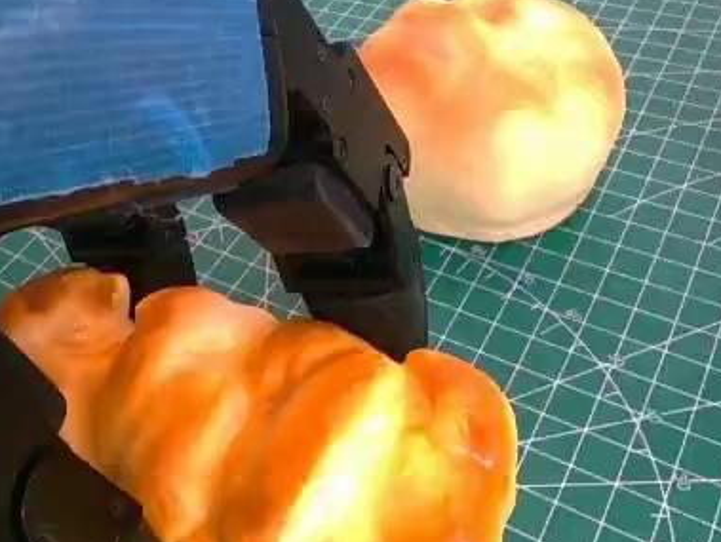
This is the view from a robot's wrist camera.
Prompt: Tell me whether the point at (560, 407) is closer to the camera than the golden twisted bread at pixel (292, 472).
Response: No.

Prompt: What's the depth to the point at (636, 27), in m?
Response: 0.277 metres.

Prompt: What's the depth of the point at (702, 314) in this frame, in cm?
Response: 19.4 centimetres.

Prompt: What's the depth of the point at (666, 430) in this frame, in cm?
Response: 17.3 centimetres.

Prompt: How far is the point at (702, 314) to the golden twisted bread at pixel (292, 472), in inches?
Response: 5.0 inches.

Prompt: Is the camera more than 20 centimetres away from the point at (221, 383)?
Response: No.

